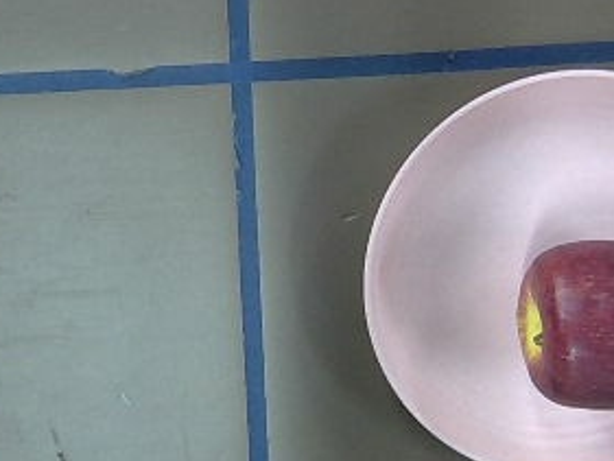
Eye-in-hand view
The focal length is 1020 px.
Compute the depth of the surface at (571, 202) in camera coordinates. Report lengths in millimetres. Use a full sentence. From the lens, the surface at (571, 202) is about 503 mm away.
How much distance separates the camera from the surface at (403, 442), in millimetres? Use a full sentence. From the lens, the surface at (403, 442) is about 525 mm away.
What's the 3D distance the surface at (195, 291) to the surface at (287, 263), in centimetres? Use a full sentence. The vector from the surface at (195, 291) to the surface at (287, 263) has a length of 4.8 cm.
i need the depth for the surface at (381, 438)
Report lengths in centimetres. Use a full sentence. The camera is separated from the surface at (381, 438) by 52.4 cm.
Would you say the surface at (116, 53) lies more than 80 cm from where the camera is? nope
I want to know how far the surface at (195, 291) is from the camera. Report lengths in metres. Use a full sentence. Looking through the camera, the surface at (195, 291) is about 0.508 m away.
